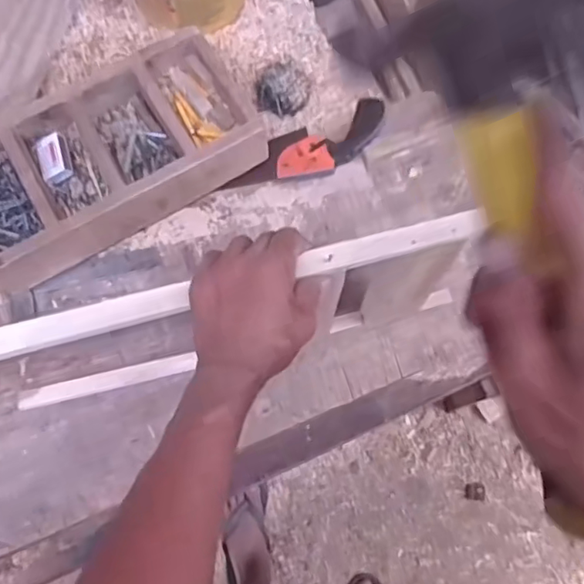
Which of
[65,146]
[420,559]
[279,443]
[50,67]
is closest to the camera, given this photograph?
[65,146]

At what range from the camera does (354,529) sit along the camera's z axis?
1.35 meters

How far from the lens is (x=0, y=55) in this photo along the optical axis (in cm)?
74.8

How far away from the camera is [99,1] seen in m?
0.81

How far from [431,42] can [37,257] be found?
3.490 ft

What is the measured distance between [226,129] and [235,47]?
194 mm

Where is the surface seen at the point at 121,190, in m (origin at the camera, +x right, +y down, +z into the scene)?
(-0.199, -0.117, 0.652)

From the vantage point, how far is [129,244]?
736mm

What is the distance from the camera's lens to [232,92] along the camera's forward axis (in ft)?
2.29

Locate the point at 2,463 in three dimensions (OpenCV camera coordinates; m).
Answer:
(-0.342, 0.203, 0.651)

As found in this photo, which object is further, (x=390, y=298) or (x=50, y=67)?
(x=50, y=67)

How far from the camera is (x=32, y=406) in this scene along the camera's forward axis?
670 mm

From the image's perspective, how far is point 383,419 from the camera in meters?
1.04

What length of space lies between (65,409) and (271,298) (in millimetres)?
382

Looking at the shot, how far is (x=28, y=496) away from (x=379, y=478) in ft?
3.05

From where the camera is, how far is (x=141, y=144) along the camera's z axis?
74.2 centimetres

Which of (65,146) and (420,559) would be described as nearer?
(65,146)

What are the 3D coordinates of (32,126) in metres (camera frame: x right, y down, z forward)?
(-0.327, -0.208, 0.705)

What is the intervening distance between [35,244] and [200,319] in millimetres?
297

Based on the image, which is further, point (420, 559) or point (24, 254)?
point (420, 559)

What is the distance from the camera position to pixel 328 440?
3.435 feet

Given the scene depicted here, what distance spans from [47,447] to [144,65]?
48.8cm

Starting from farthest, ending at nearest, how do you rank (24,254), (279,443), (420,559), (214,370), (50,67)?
(420,559), (279,443), (50,67), (24,254), (214,370)
